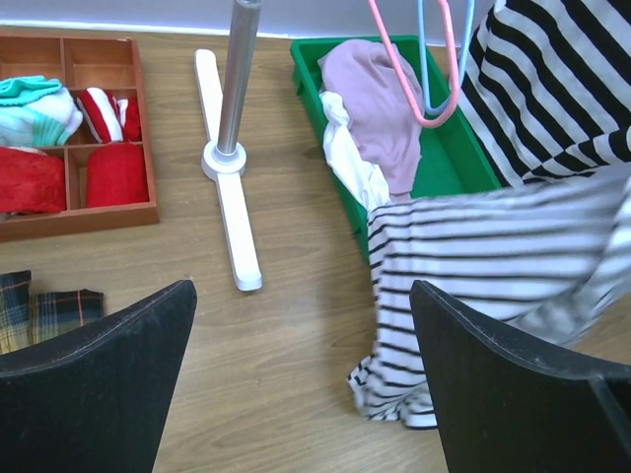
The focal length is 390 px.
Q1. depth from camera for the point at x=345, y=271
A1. approx. 21 in

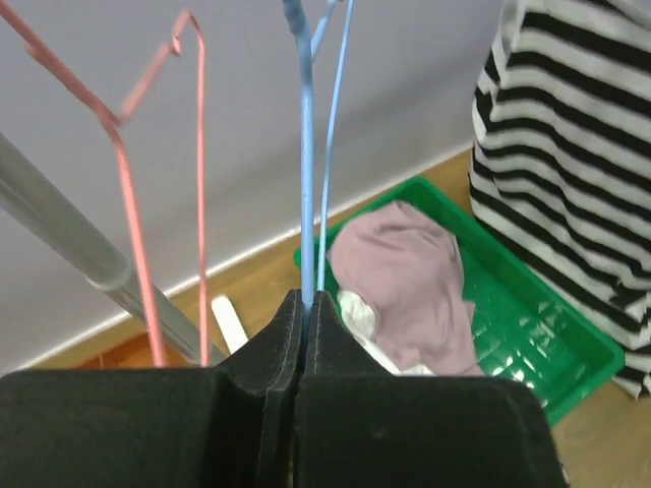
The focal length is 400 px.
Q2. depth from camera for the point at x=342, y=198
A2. approx. 27 in

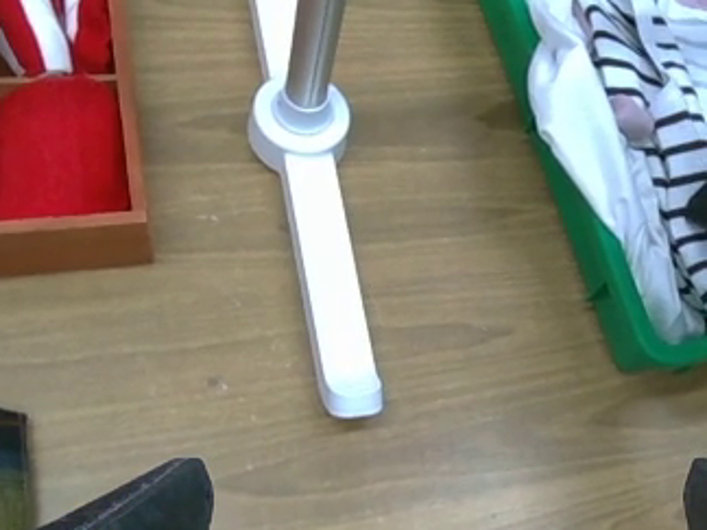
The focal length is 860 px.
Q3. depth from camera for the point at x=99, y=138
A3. approx. 19 in

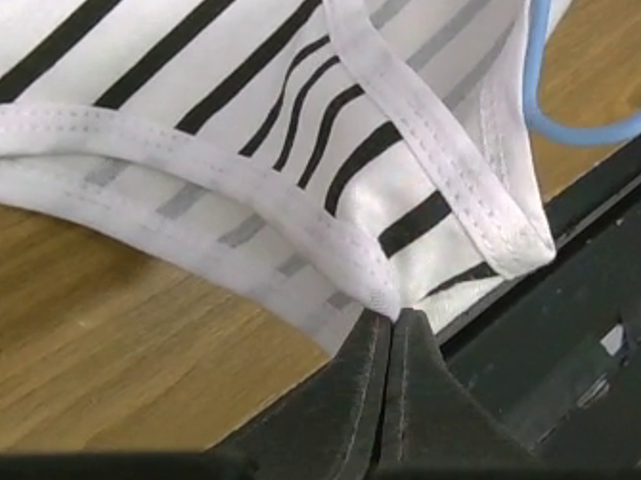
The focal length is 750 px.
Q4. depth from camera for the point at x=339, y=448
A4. approx. 3 in

